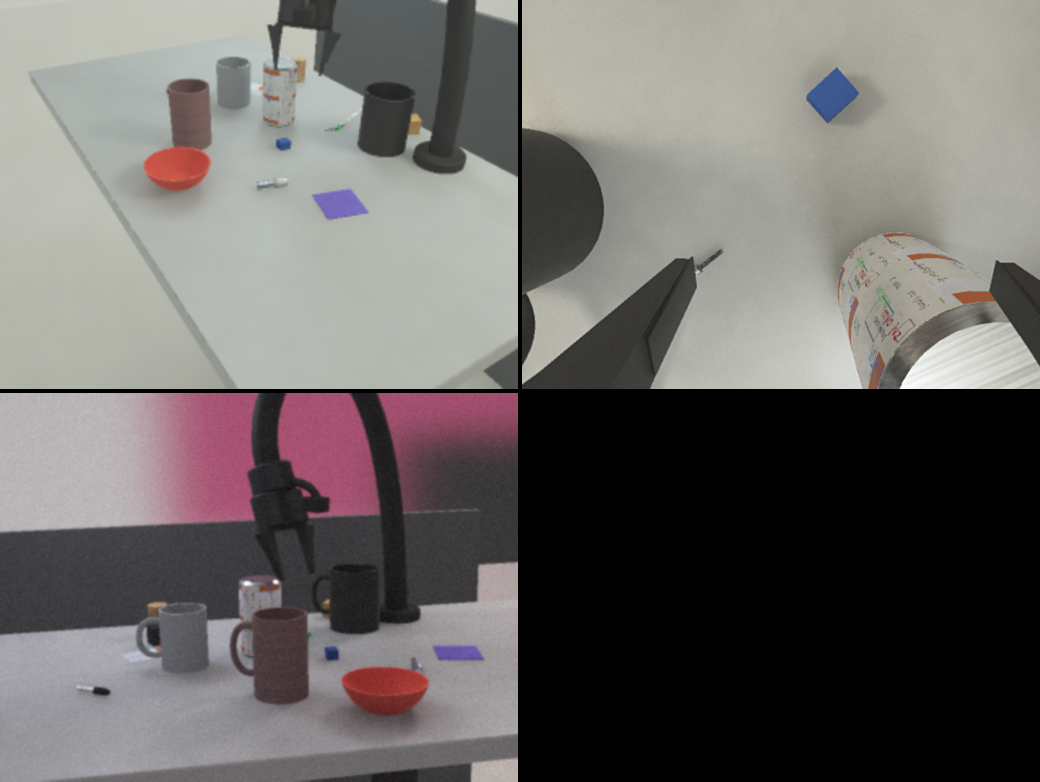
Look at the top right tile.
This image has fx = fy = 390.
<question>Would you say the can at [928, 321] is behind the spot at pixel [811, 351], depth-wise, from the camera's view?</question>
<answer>Nope</answer>
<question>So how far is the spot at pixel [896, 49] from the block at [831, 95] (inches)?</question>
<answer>2.0 in</answer>
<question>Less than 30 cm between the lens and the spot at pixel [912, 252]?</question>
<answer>Yep</answer>
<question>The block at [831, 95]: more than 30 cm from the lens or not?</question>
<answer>Nope</answer>
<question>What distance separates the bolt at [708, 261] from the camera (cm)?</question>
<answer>22.4 cm</answer>
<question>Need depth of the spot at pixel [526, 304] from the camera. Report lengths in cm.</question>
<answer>20.7 cm</answer>
